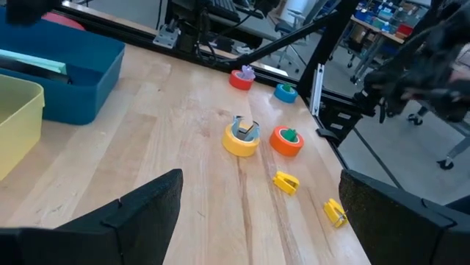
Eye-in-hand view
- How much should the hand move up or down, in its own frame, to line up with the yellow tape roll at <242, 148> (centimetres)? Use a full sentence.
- The TCP, moving up or down in the gripper's own frame to center on the yellow tape roll at <242, 148>, needs to go 9.8 cm down.
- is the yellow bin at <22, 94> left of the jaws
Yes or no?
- yes
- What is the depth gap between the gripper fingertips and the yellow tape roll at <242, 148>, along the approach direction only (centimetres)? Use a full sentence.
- The forward distance from the fingertips along the tool axis to the yellow tape roll at <242, 148> is 26.4 cm.
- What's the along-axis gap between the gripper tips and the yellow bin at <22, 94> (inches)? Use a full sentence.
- To be level with the yellow bin at <22, 94>, the gripper must still advance 6.9 in.
